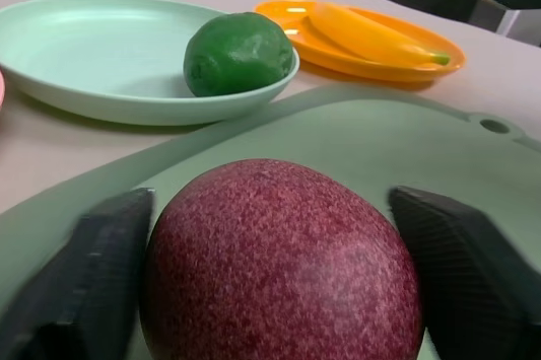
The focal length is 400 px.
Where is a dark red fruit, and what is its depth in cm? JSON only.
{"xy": [281, 303], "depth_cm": 6.7}
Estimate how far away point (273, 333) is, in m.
0.065
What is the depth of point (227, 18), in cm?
22.3
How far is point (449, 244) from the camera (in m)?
0.074
